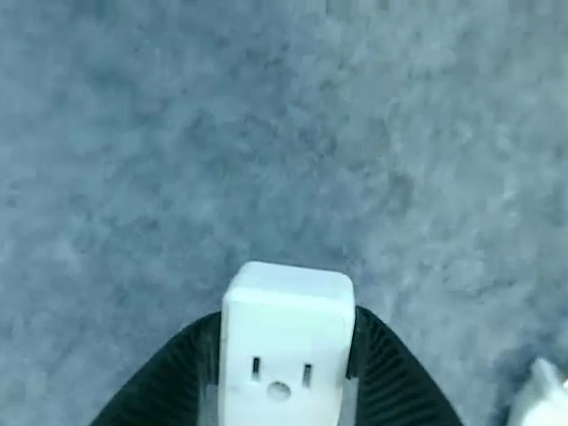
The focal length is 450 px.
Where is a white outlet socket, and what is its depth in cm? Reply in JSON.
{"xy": [287, 368], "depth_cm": 11.2}
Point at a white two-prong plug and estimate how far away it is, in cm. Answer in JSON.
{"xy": [552, 409], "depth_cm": 12.5}
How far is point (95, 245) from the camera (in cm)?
13.4
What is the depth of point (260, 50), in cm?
12.1
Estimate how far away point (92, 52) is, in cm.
12.3
